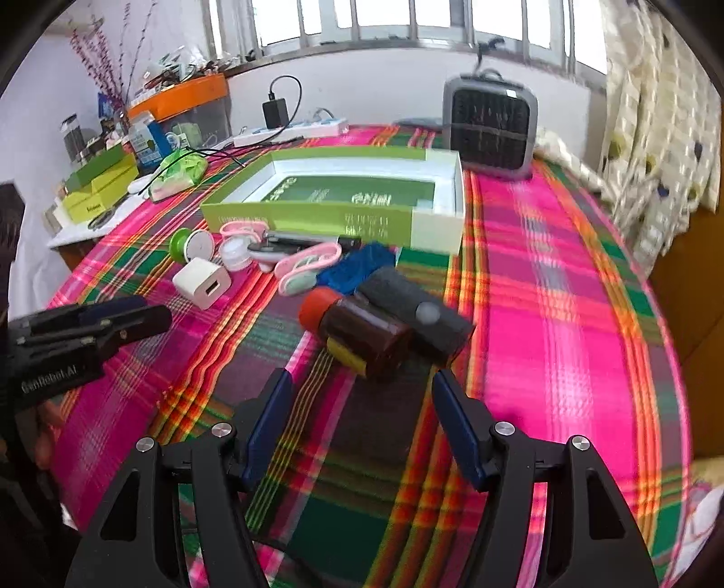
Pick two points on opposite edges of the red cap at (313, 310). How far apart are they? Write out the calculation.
Real span ≈ 2.5 cm
Edge pixels: (302, 326), (330, 288)
Apparent span = √((330 - 302)² + (326 - 288)²) = 47 px
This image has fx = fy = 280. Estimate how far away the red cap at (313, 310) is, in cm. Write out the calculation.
Distance from the camera = focal length · real span / apparent span = 280 · 2.5 / 47 = 14.9 cm
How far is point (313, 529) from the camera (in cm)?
8.9
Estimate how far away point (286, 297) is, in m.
0.184
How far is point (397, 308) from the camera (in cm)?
14.3
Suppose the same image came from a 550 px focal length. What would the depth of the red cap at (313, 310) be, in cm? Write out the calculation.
Distance from the camera = focal length · real span / apparent span = 550 · 2.5 / 47 = 29.3 cm
